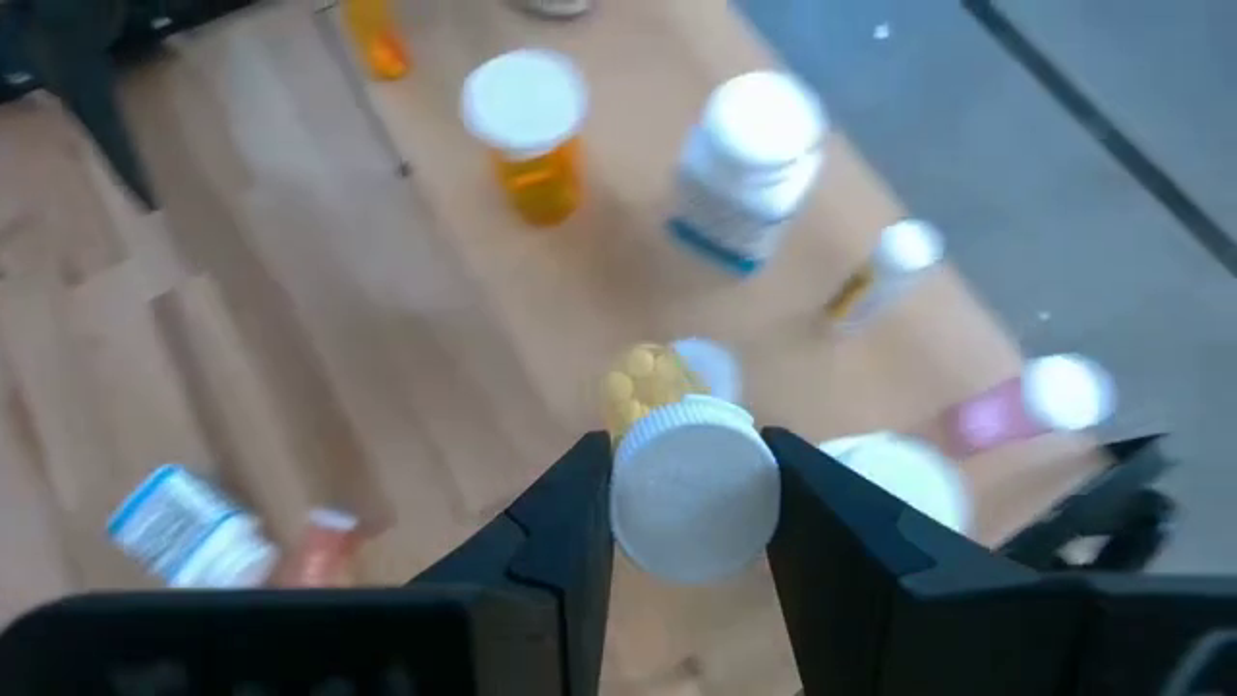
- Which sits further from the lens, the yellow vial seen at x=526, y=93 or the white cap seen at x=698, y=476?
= yellow vial
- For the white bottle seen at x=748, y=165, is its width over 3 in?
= nope
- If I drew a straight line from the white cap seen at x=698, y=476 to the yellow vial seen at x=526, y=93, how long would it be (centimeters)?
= 20.1
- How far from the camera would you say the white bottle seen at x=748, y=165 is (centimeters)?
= 22.5
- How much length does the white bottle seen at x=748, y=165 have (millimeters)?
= 83
